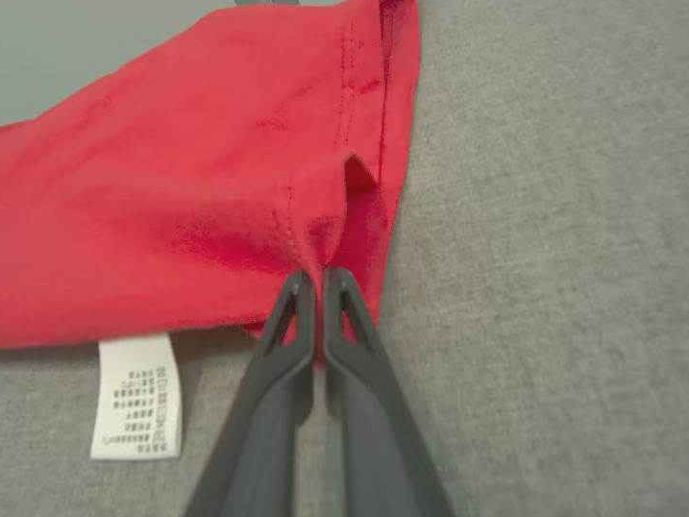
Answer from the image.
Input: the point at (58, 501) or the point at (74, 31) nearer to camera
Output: point at (58, 501)
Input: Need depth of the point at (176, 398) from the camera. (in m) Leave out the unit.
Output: 0.121
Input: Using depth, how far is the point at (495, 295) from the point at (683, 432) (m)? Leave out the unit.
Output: 0.044
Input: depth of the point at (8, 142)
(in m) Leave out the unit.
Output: 0.213
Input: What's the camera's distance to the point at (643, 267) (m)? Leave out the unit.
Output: 0.113
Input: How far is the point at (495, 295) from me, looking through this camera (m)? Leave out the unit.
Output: 0.120
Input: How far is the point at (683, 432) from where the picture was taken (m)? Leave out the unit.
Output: 0.092
